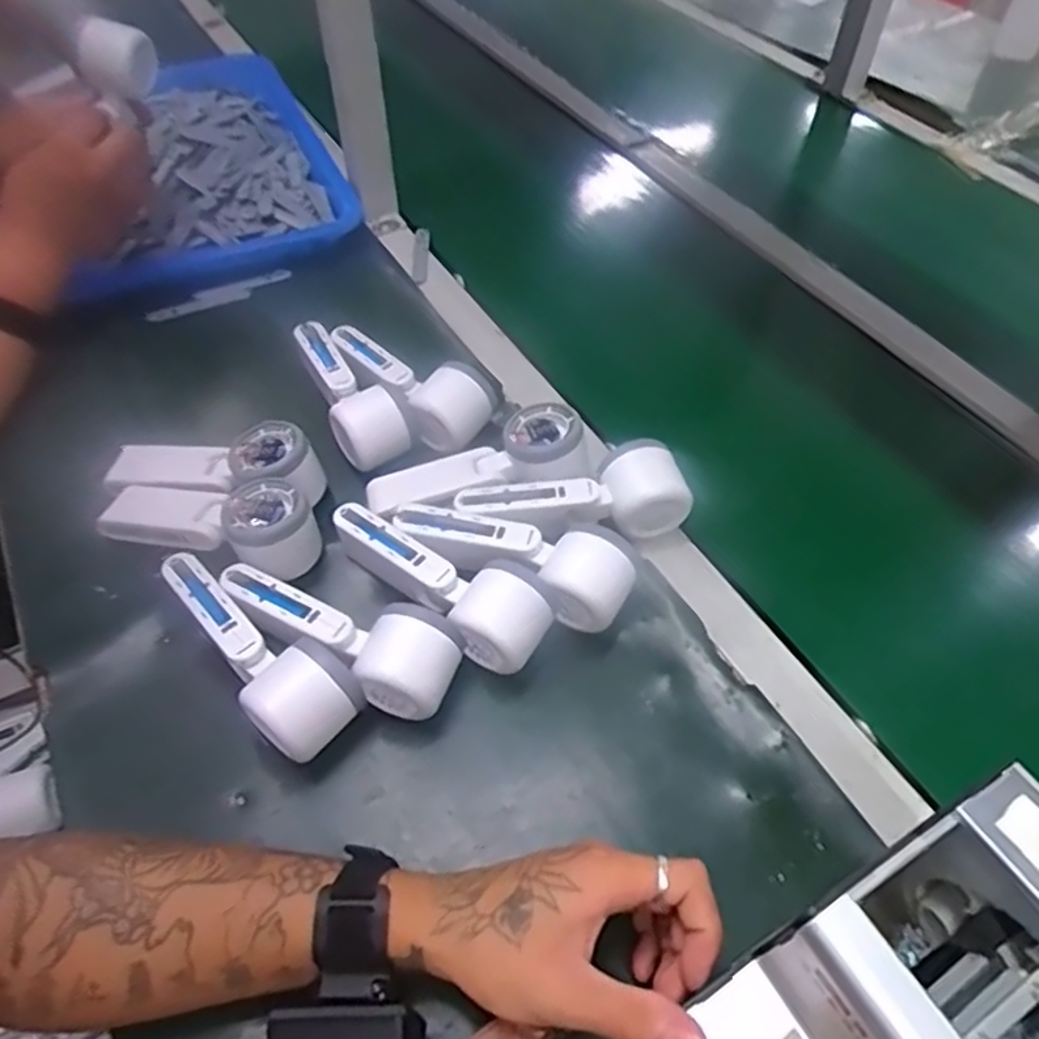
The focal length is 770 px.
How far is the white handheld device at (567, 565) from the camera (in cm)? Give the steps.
Edge pixels: (401, 507), (617, 616)
True span ≈ 16.7 cm
Span in the image = √((617 − 401)² + (616 − 507)²) = 242 px
Depth = focal length × true span / span in the image = 770 × 16.7 / 242 = 53.1 cm
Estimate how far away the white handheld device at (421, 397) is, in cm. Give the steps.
Edge pixels: (342, 325), (468, 445)
True span ≈ 14.5 cm
Span in the image = √((468 − 342)² + (445 − 325)²) = 174 px
Depth = focal length × true span / span in the image = 770 × 14.5 / 174 = 64.2 cm
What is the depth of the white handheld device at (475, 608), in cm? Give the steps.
Edge pixels: (342, 505), (527, 662)
True span ≈ 16.7 cm
Span in the image = √((527 − 342)² + (662 − 505)²) = 243 px
Depth = focal length × true span / span in the image = 770 × 16.7 / 243 = 52.9 cm
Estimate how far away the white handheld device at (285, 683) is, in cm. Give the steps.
Edge pixels: (164, 560), (338, 734)
True span ≈ 15.7 cm
Span in the image = √((338 − 164)² + (734 − 560)²) = 246 px
Depth = focal length × true span / span in the image = 770 × 15.7 / 246 = 49.1 cm
